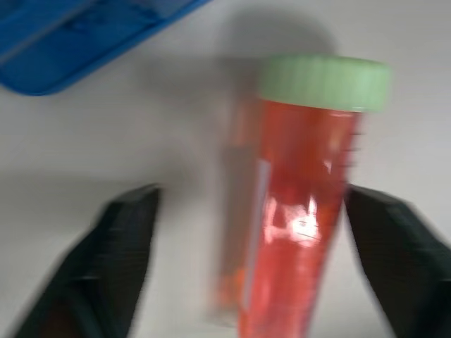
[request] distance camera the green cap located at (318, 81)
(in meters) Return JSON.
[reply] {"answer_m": 0.07}
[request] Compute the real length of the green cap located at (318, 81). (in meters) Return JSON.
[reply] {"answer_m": 0.04}
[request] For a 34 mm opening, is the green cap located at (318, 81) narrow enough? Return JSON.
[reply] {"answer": true}
